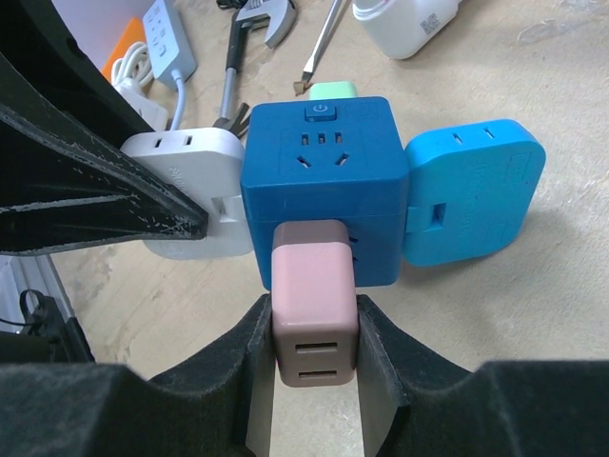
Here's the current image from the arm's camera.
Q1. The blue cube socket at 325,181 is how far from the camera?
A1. About 13.6 cm

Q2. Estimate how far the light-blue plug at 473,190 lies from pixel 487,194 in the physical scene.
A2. About 0.8 cm

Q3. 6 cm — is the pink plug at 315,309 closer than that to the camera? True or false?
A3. False

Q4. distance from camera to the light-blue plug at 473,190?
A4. About 16.0 cm

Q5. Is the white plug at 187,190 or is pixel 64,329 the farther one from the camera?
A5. Pixel 64,329

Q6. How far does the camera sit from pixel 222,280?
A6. About 31.6 cm

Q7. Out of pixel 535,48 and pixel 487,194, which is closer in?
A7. Pixel 487,194

